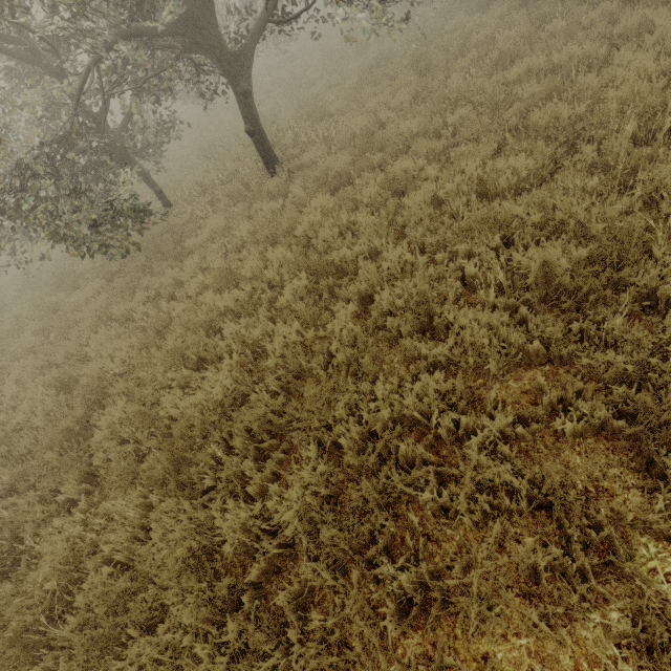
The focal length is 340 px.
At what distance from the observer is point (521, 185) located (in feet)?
15.4

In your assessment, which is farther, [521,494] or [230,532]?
[230,532]

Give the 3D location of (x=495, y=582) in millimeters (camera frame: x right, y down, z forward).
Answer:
(1033, 1595, 2168)

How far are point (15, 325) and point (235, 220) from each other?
698cm

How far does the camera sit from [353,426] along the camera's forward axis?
3.10 metres

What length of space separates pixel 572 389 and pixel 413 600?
2033 mm

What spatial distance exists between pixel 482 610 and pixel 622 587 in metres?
0.89

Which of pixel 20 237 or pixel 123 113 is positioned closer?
pixel 20 237

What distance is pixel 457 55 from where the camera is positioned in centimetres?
898

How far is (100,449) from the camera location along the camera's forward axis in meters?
4.66

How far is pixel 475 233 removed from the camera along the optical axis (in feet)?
13.4

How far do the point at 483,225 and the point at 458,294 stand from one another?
1.01 meters

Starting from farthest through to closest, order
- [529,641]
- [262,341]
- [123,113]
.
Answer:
[123,113], [262,341], [529,641]

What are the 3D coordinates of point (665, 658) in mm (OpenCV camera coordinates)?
(1655, 1623, 1684)

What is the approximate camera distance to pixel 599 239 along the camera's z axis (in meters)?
3.28

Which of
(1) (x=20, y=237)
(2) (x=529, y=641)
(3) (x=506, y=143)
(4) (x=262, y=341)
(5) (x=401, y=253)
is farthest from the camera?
(1) (x=20, y=237)

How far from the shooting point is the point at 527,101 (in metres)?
5.50

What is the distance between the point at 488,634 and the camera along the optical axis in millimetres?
2035

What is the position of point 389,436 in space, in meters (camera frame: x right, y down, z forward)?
(0.47, 0.88, 2.92)

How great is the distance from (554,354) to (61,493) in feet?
21.0

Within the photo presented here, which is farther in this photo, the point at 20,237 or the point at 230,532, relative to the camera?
the point at 20,237

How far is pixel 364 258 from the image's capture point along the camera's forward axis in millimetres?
5316

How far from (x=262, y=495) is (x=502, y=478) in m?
2.23
